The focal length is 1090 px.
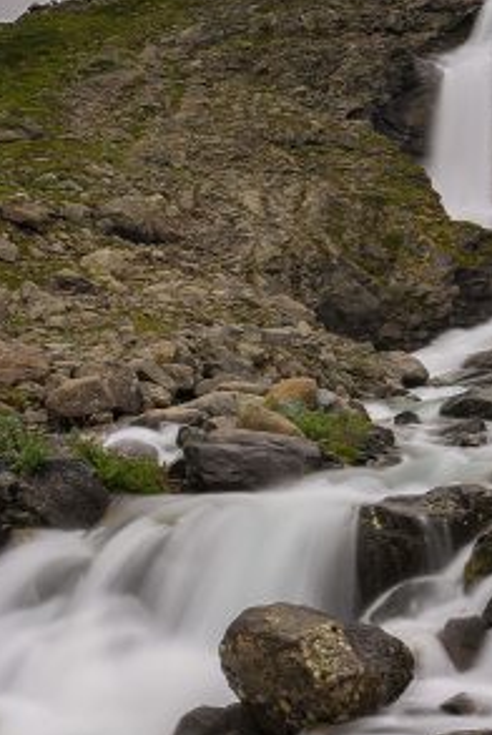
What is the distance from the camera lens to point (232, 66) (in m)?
59.8

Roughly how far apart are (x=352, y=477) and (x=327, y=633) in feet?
25.0

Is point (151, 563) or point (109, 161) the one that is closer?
point (151, 563)

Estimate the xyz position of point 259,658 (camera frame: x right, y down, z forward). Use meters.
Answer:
(0.13, 2.75, 10.22)

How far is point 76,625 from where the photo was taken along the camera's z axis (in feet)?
46.1

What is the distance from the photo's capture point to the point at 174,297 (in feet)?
100

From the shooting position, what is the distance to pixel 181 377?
2350cm

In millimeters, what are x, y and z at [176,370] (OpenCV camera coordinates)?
(-1487, 59, 23685)

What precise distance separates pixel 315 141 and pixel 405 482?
33.1 m

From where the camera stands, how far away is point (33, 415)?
1970 centimetres

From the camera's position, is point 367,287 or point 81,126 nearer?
point 367,287

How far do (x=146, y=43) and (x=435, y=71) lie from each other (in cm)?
1718

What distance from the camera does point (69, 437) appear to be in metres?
18.5

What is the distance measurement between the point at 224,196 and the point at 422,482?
24.2 metres

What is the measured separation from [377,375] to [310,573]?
15091 mm

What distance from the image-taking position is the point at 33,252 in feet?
106

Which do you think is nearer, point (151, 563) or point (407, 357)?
point (151, 563)

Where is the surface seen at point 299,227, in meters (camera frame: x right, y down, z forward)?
(1.93, -4.98, 38.79)

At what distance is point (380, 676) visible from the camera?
10.3 meters

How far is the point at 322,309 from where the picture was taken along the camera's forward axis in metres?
35.0

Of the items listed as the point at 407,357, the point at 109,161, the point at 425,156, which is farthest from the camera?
the point at 425,156

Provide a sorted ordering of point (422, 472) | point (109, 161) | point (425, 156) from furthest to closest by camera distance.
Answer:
point (425, 156)
point (109, 161)
point (422, 472)

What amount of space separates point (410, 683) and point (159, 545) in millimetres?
5095
